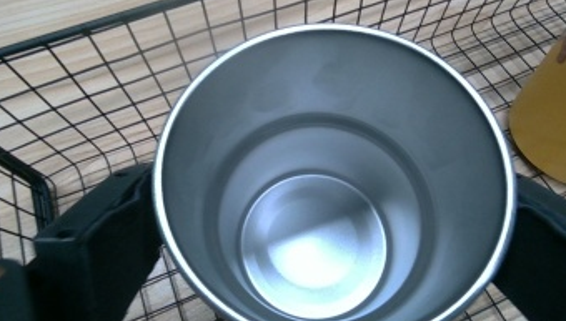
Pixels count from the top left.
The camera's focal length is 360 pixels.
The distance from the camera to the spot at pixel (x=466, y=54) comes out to 20.0 cm.
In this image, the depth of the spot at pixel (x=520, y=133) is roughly 16.7 cm.
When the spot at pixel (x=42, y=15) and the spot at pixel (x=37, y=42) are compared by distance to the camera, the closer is the spot at pixel (x=37, y=42).
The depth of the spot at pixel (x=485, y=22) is 21.1 cm.
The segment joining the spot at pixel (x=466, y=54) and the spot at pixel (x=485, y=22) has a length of 2.9 cm.
